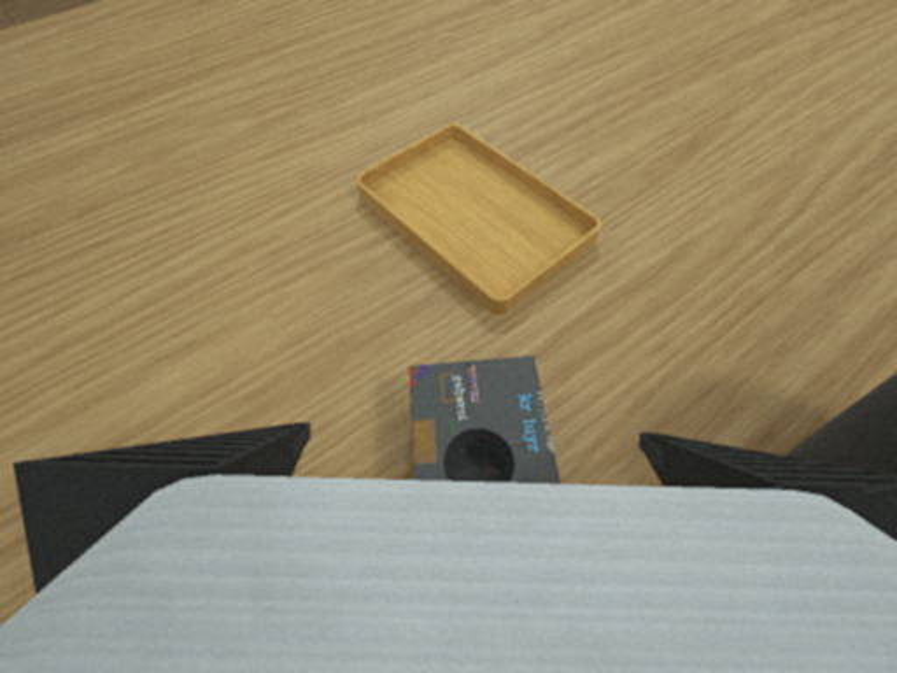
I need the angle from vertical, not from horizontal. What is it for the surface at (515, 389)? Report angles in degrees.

~90°

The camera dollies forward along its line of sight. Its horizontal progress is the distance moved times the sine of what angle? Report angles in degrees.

~31°

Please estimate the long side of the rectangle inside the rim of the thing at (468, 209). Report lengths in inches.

~4.2 inches

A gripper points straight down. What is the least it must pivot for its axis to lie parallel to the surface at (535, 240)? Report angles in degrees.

~90°

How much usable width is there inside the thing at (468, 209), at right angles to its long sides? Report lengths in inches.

~2.7 inches

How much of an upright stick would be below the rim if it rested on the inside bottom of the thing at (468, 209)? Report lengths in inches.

~0.3 inches

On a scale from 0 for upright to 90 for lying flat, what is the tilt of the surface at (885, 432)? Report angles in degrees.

~3°

